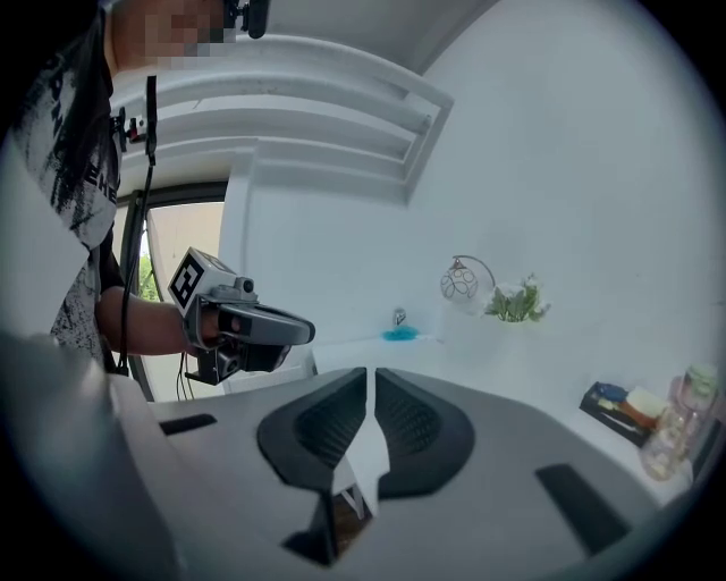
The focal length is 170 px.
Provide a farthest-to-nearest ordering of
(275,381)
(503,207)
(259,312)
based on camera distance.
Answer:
(275,381), (503,207), (259,312)

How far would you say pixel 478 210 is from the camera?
59.1cm

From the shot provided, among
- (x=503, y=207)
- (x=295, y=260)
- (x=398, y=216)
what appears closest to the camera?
(x=503, y=207)

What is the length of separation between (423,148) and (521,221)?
0.762 meters

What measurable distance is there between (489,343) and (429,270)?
537mm

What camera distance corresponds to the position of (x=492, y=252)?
1.805 feet

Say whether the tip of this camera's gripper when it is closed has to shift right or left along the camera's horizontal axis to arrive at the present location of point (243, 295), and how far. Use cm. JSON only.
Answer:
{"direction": "left", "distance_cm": 16.3}

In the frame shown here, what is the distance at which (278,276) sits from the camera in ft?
2.538

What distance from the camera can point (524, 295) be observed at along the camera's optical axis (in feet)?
1.088

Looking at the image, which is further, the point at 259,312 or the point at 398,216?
the point at 398,216

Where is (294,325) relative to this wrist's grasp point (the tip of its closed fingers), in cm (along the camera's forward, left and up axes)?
(6.9, 7.1, 1.1)

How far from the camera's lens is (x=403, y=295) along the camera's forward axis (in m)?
1.036

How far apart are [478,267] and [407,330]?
50.1cm

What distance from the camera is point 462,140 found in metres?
0.595

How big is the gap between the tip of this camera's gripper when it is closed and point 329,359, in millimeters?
639

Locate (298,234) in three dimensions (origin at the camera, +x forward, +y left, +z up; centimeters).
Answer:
(81.2, 34.1, 26.1)

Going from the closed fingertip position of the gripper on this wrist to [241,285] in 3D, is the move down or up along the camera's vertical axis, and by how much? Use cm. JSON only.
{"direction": "up", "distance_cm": 5.4}

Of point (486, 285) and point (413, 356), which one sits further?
point (413, 356)

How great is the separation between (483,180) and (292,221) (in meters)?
0.888

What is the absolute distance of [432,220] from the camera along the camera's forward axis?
0.839 m

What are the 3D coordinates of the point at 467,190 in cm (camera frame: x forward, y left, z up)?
(62.2, -43.7, 41.4)

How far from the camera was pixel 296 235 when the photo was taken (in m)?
0.807

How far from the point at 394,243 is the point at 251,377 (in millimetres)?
1000

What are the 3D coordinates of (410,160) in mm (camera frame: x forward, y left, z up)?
(983, -290, 841)

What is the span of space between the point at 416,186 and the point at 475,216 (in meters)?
0.491

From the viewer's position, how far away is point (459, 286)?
531 millimetres

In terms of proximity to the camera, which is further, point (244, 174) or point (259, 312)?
point (244, 174)
